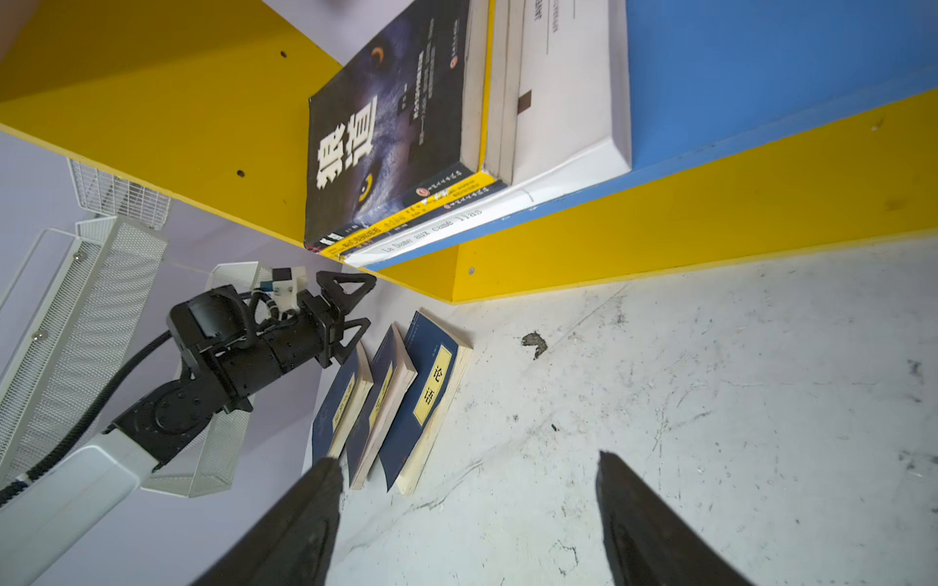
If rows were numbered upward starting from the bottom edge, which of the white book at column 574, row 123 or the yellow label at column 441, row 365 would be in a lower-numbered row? The yellow label
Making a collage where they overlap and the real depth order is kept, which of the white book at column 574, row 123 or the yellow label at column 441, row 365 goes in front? The white book
